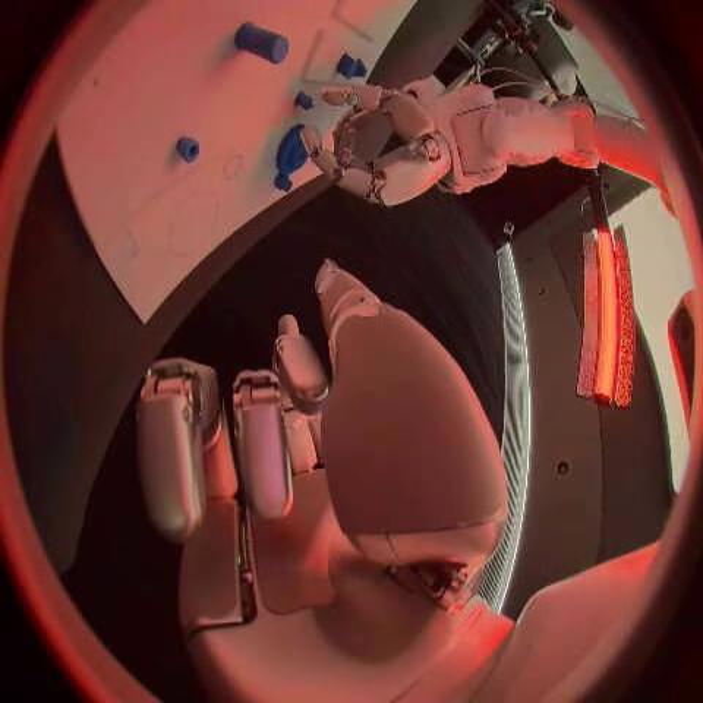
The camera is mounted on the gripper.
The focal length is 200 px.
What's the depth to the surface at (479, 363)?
131 centimeters.
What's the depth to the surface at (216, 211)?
17 centimeters.
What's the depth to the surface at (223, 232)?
20 centimeters.
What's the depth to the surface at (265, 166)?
19 centimeters.
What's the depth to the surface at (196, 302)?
24 centimeters.
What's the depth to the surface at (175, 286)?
17 centimeters.
